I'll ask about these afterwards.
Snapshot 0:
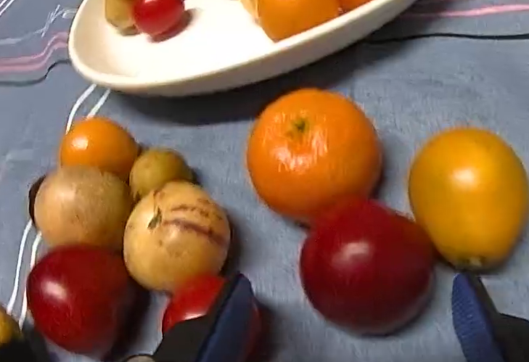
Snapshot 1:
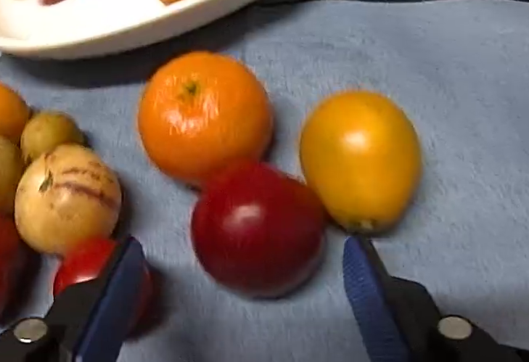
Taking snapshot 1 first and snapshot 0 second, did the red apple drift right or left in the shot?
right

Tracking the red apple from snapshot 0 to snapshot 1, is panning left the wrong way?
no

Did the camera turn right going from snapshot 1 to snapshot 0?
no

